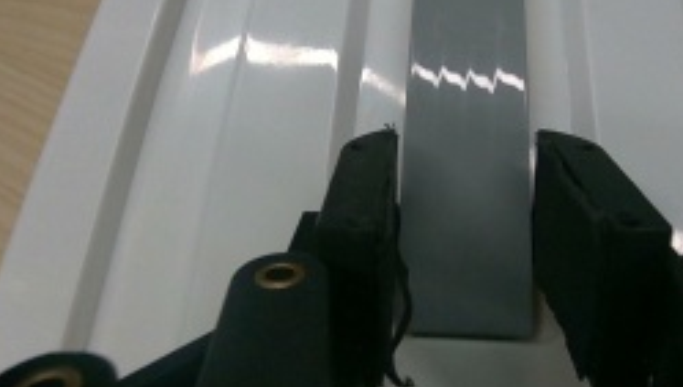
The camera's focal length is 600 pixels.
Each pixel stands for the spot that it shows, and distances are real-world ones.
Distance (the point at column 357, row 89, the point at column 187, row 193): 2.2in
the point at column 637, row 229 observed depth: 2.8in
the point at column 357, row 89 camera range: 6.9in
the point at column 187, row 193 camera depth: 6.7in
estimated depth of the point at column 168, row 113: 7.1in
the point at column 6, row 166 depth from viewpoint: 11.6in
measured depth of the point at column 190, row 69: 7.3in
